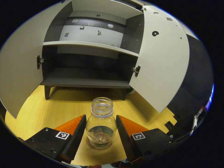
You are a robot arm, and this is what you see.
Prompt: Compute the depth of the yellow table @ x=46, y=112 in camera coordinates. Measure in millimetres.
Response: approx. 211 millimetres

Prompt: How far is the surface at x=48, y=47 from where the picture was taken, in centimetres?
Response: approx. 21.1 centimetres

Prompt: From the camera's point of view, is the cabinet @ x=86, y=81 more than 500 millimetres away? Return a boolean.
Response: false

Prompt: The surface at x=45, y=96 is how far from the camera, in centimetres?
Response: approx. 25.8 centimetres

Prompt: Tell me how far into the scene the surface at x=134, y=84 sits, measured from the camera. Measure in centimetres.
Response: approx. 35.5 centimetres

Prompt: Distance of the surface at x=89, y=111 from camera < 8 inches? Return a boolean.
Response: false

